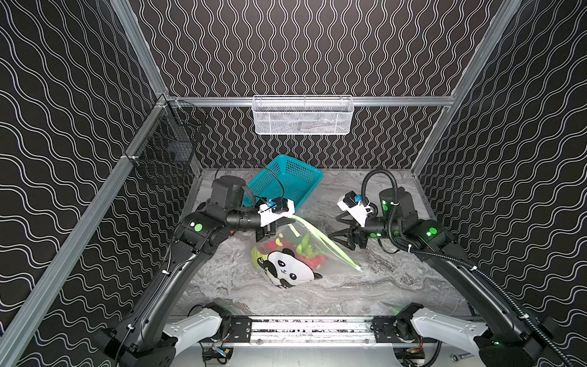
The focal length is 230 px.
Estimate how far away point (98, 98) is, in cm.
63.5
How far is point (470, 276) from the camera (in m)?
0.436
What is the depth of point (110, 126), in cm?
67.2
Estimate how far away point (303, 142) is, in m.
1.153
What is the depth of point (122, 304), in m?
0.731
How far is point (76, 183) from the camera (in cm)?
56.7
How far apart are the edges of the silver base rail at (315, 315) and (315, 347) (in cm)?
9.2
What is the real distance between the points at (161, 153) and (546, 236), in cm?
129.6
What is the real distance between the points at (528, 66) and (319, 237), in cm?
77.5
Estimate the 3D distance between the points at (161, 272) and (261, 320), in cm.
49.8
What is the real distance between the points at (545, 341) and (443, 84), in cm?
89.5
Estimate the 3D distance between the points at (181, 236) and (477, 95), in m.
1.088
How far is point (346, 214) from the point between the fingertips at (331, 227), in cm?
5.7
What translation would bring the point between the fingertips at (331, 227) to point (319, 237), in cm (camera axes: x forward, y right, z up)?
-5.2, -4.3, -2.1
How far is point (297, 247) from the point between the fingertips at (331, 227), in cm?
11.7
